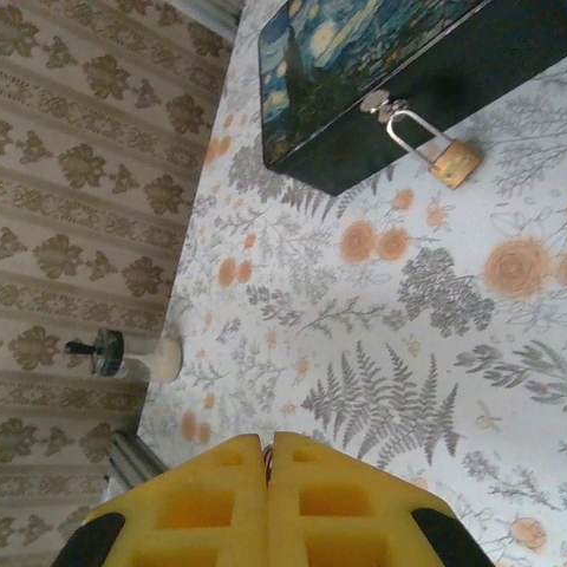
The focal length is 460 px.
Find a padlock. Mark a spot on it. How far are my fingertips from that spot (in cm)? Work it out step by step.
Where the fingertips would meet: at (266, 458), depth: about 9.3 cm
Padlock: at (458, 160), depth: about 33.8 cm
Forward = object depth - fingertip depth = 33.8 - 9.3 = 24.5 cm
Right of the fingertips: about 14.5 cm
Down from the fingertips: about -12.6 cm
Total distance = sqrt(forward^2 + right^2 + down^2) = sqrt(24.5^2 + 14.5^2 + (-12.6)^2) = 31.1 cm
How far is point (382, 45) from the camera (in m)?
0.330
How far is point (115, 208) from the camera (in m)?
0.732
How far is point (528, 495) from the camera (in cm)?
27.3
